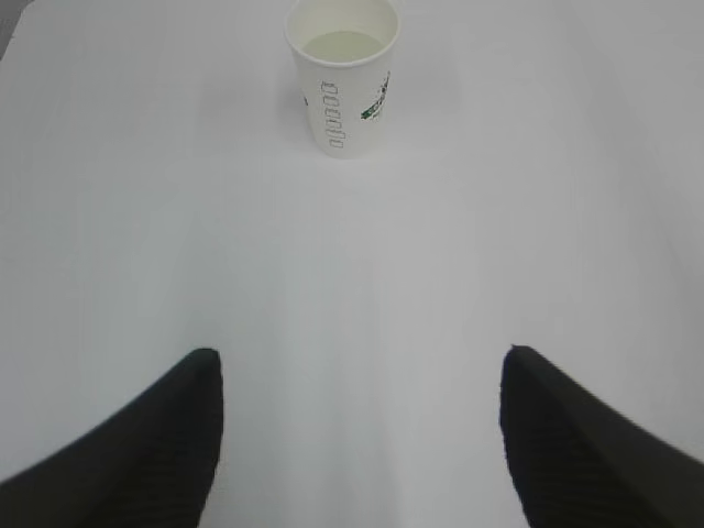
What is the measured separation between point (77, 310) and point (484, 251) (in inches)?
11.99

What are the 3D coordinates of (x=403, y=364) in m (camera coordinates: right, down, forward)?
(0.035, 0.081, 0.369)

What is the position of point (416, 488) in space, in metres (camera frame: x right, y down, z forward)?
(0.039, 0.146, 0.328)

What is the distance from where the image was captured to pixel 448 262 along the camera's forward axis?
0.411 meters

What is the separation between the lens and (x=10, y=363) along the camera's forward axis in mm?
376

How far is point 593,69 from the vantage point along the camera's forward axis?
518mm

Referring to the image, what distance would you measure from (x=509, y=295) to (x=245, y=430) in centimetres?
20.6

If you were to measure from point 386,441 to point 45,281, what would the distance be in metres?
0.278

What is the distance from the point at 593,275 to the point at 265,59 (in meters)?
0.360

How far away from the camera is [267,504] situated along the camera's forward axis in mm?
325

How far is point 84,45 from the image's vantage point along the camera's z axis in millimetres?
552

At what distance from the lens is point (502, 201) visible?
0.440 m

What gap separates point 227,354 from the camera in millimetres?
376

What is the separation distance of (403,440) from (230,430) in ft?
0.362

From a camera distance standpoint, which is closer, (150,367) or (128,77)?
(150,367)

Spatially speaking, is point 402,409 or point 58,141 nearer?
point 402,409

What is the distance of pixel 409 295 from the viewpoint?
0.397 meters

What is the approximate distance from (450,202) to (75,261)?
297mm

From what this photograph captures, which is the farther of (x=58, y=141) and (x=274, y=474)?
(x=58, y=141)

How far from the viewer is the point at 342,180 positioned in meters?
0.456

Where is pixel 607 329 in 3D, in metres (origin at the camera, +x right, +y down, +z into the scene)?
(0.178, 0.058, 0.379)
